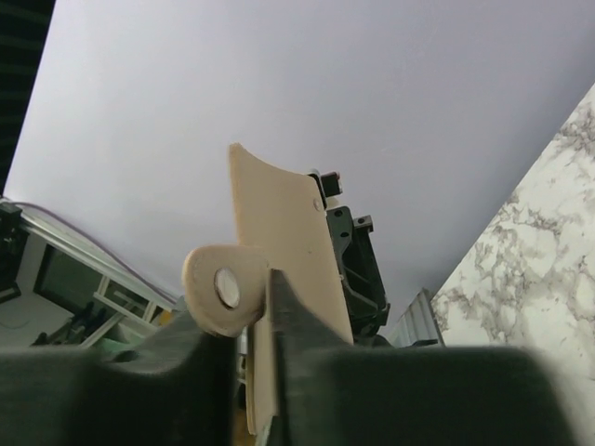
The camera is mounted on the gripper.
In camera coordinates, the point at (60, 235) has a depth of 86.8 cm.
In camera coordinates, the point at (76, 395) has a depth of 3.2 cm.
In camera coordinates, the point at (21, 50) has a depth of 229.9 cm.
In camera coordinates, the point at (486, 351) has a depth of 3.5 cm.
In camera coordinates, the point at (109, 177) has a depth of 83.9 cm.
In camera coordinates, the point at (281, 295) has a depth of 11.1 cm.
